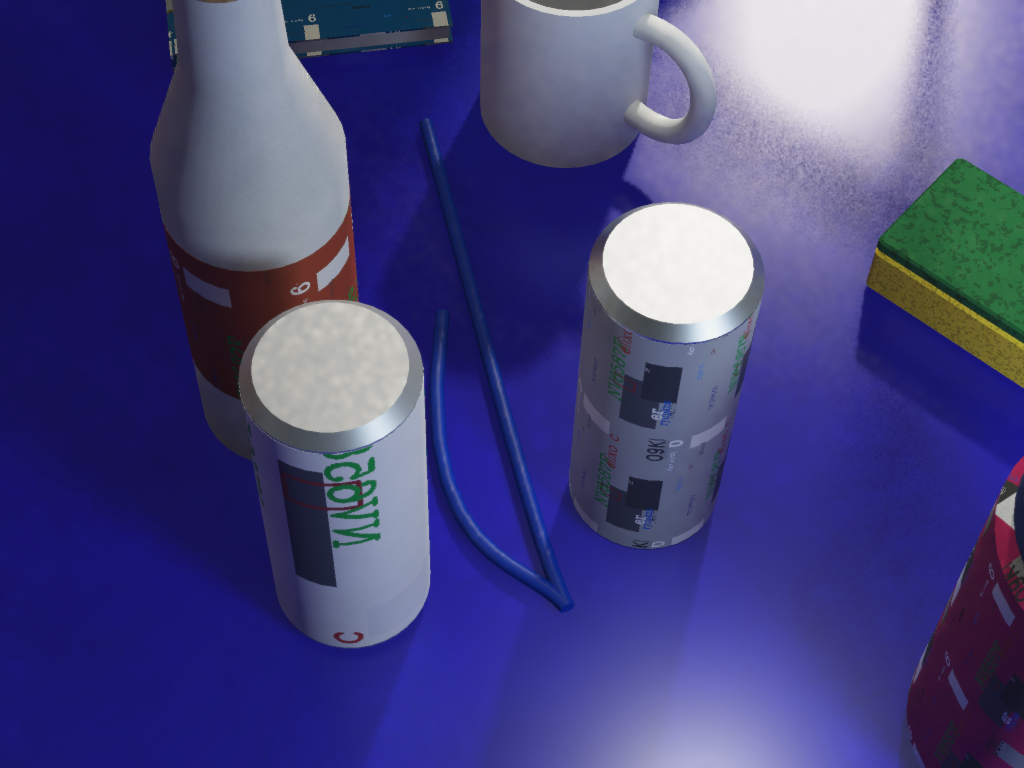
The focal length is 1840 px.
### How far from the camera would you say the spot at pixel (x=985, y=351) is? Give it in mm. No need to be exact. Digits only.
689

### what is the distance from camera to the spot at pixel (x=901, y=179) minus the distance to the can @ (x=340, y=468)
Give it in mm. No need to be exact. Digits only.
222

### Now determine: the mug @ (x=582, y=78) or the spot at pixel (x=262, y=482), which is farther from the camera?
mug @ (x=582, y=78)

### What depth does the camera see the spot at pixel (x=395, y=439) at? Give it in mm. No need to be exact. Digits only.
525

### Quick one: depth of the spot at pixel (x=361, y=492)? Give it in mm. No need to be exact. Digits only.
537

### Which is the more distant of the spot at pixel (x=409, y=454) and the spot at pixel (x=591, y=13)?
spot at pixel (x=591, y=13)

